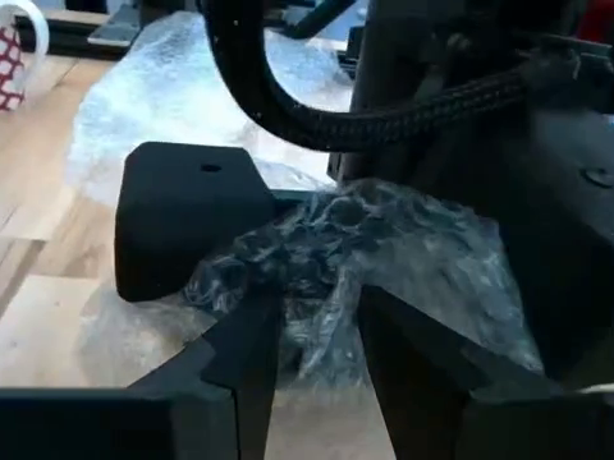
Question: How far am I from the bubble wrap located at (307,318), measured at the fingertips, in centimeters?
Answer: 0.6 cm

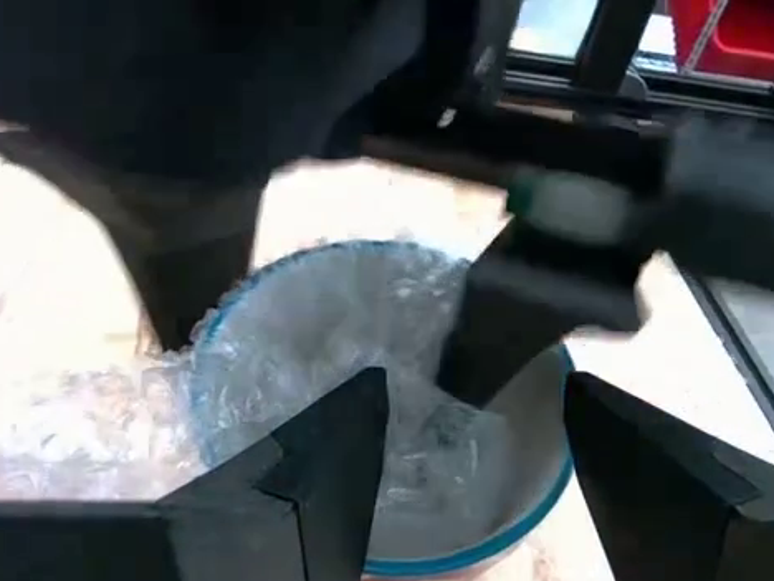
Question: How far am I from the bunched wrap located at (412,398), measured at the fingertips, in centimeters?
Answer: 1.5 cm

